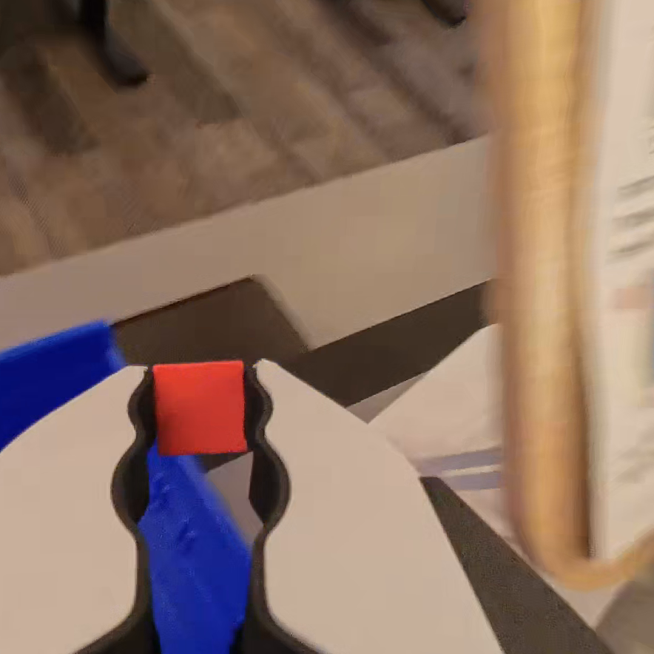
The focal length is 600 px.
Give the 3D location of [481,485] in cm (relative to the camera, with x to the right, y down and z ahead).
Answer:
(7.4, 8.4, 31.6)

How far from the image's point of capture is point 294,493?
88mm

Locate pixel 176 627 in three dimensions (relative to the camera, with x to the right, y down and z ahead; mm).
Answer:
(-76, 153, 273)

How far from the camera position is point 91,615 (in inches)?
2.44

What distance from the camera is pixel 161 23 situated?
6.509 feet

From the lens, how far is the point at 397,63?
87.85 inches

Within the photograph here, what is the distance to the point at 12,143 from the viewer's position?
1473 mm

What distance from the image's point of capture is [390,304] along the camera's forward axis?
1.538 ft

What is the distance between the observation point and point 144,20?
1.968 metres

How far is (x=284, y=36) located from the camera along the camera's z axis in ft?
7.023

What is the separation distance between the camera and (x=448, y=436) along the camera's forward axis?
40.3 cm
